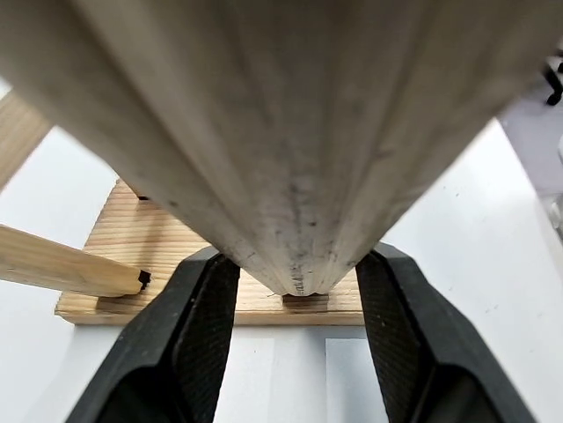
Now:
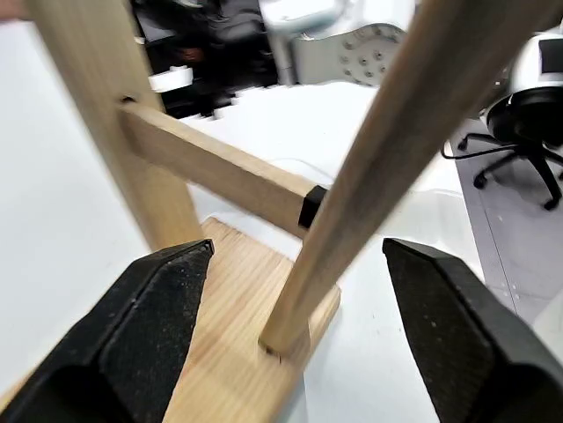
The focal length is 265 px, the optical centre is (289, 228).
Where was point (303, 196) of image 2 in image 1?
moved
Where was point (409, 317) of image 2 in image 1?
on the gripper
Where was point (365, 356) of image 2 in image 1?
[427, 211]
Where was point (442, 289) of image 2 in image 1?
on the gripper
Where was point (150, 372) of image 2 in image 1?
on the gripper
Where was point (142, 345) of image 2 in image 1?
on the gripper
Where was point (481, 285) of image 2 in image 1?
on the gripper
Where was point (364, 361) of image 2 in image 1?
[427, 214]
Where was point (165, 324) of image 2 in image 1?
on the gripper
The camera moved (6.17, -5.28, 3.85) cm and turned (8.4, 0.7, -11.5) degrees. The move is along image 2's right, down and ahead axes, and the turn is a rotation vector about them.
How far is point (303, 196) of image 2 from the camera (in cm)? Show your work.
Same point in image 1: it moved, so can't triangulate
Depth ≈ 10.7 cm
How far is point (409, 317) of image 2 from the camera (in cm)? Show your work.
Same point in image 1: it moves with the camera, so can't triangulate
Depth ≈ 7.9 cm
